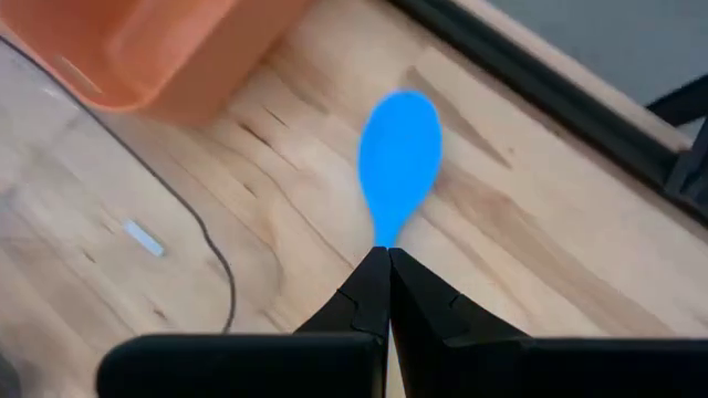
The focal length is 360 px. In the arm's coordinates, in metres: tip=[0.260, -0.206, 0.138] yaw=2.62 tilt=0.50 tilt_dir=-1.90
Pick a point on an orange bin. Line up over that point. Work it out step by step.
Orange bin: at (153, 56)
Spot straight below the gripper: (392, 253)
Error right in the image ~ -0.197 m
Error up in the image ~ 0.162 m
Image right, in the arm's axes = (cos(yaw), sin(yaw)) = (cos(2.62), sin(2.62)) = (-0.867, 0.498)
Image up, in the arm's axes = (-sin(yaw), cos(yaw)) = (-0.498, -0.867)
Move = error right * image right + error up * image up = -0.197 * (-0.867, 0.498) + 0.162 * (-0.498, -0.867) = (0.090, -0.239) m
New position = tip + move = (0.260, -0.206) + (0.090, -0.239) = (0.350, -0.445) m
Distance to move = sqrt(0.090**2 + (-0.239)**2) = 0.255 m
Already lined up (within 0.02 m)? 0.255 >= 0.02, so no
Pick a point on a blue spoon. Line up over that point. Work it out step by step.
Blue spoon: at (402, 139)
Spot straight below the gripper: (392, 253)
Error right in the image ~ 0.008 m
Error up in the image ~ 0.081 m
Image right, in the arm's axes = (cos(yaw), sin(yaw)) = (cos(2.62), sin(2.62)) = (-0.867, 0.498)
Image up, in the arm's axes = (-sin(yaw), cos(yaw)) = (-0.498, -0.867)
Move = error right * image right + error up * image up = 0.008 * (-0.867, 0.498) + 0.081 * (-0.498, -0.867) = (-0.047, -0.066) m
New position = tip + move = (0.260, -0.206) + (-0.047, -0.066) = (0.213, -0.272) m
Distance to move = sqrt((-0.047)**2 + (-0.066)**2) = 0.081 m
Already lined up (within 0.02 m)? 0.081 >= 0.02, so no
